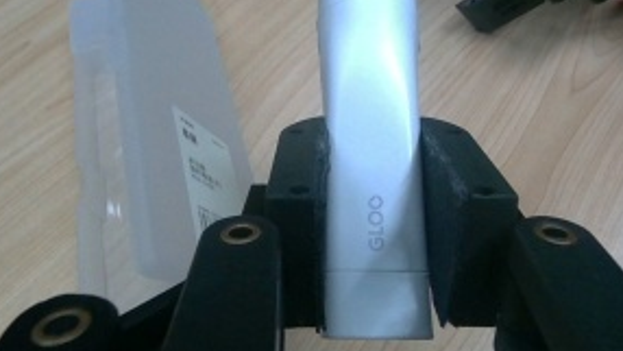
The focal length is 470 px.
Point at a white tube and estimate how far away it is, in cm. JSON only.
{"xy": [375, 280], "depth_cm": 9.0}
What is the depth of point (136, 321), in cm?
6.5
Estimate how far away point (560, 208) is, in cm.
20.5
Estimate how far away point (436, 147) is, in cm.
9.3
